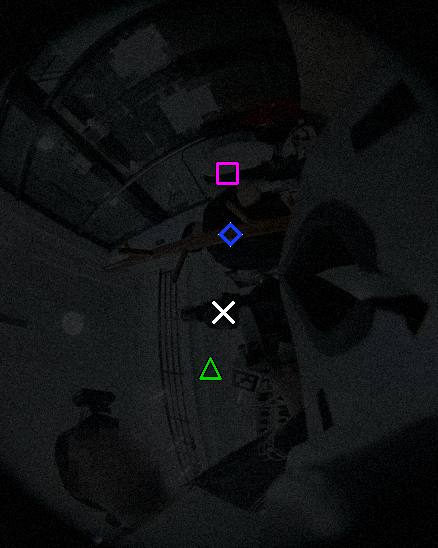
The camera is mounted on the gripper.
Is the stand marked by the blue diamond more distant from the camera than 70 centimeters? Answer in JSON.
{"value": false}
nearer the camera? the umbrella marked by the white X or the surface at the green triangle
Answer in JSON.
{"value": "umbrella marked by the white X"}
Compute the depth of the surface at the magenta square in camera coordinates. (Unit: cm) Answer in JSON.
{"value_cm": 104}
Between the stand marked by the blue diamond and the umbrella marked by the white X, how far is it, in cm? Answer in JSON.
{"value_cm": 17}
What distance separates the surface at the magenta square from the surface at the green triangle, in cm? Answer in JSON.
{"value_cm": 305}
